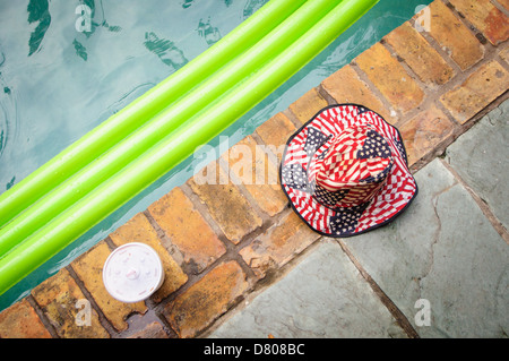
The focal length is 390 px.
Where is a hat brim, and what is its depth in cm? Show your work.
Location: (367, 212)
Edge pixels: (310, 119), (381, 225)
Apparent size = sqrt((381 - 310)^2 + (225 - 119)^2) = 128 px
Physical size ≈ 31.6 cm
Distance from the camera = focal length * physical size / apparent size = 390 * 31.6 / 128 = 96.3 cm
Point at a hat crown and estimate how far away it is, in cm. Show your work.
Location: (351, 166)
Edge pixels: (317, 199), (382, 136)
Apparent size = sqrt((382 - 317)^2 + (199 - 136)^2) = 91 px
Physical size ≈ 18.5 cm
Distance from the camera = focal length * physical size / apparent size = 390 * 18.5 / 91 = 79.3 cm
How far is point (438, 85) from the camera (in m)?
1.054
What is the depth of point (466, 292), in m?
0.961
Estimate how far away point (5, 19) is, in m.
1.420
